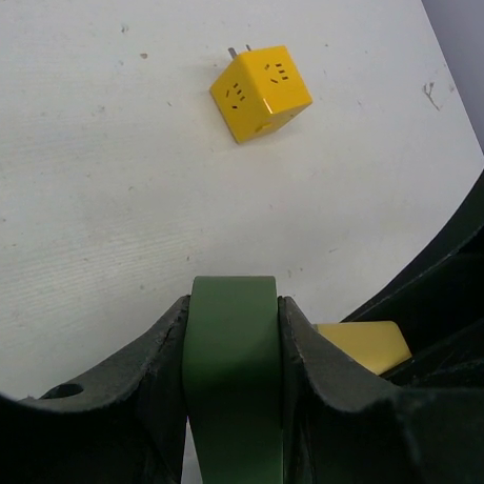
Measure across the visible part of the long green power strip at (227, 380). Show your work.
Real size ≈ 2.7 cm
Edge pixels: (183, 381), (281, 379)
Size in the image = √((281 - 183)² + (381 - 379)²) = 98 px
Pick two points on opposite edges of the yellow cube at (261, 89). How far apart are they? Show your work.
Real size ≈ 7.8 cm
Edge pixels: (220, 110), (297, 71)
Size in the image = √((297 - 220)² + (110 - 71)²) = 86 px
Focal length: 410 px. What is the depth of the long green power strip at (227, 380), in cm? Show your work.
Depth = focal length · real size / size in the image = 410 · 2.7 / 98 = 11.3 cm
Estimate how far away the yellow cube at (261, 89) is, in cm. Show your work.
Depth = focal length · real size / size in the image = 410 · 7.8 / 86 = 37.2 cm
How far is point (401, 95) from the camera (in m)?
0.568
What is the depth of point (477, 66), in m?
0.689
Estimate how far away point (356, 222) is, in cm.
44.9
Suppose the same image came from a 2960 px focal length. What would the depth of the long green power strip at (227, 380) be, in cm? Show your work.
Depth = focal length · real size / size in the image = 2960 · 2.7 / 98 = 81.6 cm
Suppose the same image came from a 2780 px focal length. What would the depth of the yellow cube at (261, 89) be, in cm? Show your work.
Depth = focal length · real size / size in the image = 2780 · 7.8 / 86 = 252.1 cm
